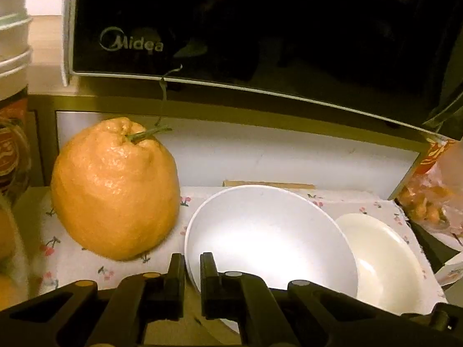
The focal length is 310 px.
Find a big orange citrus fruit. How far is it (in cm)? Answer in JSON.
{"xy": [116, 194], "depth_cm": 17.9}
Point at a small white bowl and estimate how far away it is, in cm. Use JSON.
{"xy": [269, 236], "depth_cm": 21.6}
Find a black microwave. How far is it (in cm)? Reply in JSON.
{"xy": [269, 0], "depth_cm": 15.9}
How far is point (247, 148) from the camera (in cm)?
30.4
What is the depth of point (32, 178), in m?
0.26
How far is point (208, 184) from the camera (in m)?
0.33
